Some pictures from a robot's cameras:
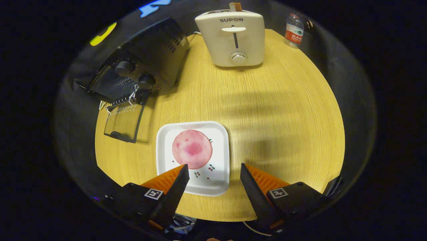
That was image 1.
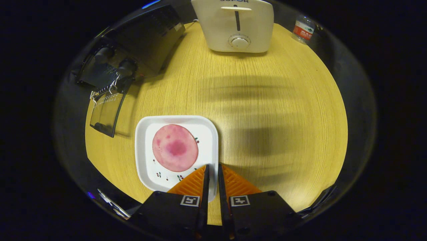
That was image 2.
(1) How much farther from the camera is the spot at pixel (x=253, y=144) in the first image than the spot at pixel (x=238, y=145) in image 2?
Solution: 0.9 inches
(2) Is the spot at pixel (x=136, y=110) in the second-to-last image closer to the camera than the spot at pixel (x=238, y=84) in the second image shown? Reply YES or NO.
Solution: NO
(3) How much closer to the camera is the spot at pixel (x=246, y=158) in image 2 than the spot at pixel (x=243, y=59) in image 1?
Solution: 1.9 inches
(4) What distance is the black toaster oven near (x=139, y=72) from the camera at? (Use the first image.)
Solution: 6.3 inches
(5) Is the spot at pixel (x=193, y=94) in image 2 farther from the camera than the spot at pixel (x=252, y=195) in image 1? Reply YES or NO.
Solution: YES
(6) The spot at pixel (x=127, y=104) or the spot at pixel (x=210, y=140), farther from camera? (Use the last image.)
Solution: the spot at pixel (x=127, y=104)
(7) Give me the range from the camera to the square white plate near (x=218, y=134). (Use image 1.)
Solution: 7.2 inches
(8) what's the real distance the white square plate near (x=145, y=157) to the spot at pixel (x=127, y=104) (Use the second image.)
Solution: 6.1 inches
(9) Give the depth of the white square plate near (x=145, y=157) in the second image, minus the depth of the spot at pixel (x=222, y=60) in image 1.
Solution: -2.1 inches
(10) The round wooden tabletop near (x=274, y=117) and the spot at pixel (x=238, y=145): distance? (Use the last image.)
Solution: 2.8 inches
